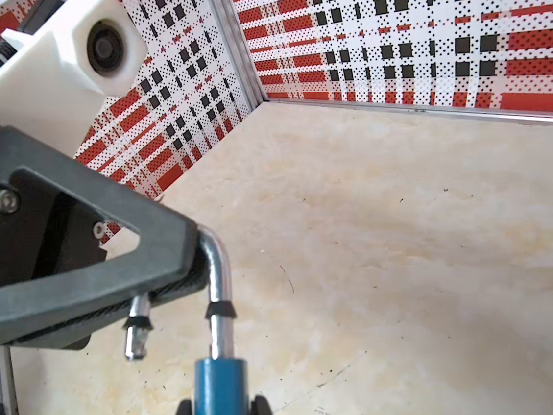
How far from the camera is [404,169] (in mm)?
491

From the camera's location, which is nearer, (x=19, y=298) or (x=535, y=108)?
(x=19, y=298)

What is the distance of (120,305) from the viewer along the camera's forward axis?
0.306 feet

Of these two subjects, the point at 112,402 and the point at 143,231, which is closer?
the point at 143,231

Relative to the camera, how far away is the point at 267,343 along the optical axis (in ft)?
1.181

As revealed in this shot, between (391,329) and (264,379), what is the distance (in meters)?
0.133

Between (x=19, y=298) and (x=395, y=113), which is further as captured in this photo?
(x=395, y=113)

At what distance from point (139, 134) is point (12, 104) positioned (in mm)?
601

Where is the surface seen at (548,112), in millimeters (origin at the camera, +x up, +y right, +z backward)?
(109, 335, -499)

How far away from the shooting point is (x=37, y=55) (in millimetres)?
121

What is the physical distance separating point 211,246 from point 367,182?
43.1cm

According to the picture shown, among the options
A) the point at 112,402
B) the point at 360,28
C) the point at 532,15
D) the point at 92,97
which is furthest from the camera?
the point at 360,28

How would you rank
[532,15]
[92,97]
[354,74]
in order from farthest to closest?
1. [354,74]
2. [532,15]
3. [92,97]

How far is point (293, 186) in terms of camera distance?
0.542 meters

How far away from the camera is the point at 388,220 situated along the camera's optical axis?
1.429ft

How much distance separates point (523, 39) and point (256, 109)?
463 millimetres

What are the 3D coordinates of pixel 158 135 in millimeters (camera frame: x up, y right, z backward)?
(149, -265, -713)

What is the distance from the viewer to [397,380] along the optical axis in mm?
302

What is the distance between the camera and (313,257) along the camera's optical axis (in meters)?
0.428

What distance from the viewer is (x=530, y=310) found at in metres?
0.318

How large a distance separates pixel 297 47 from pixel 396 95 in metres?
0.215

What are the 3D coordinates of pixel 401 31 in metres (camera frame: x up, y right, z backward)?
(0.250, 0.184, -0.574)

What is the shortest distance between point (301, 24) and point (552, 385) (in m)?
0.618
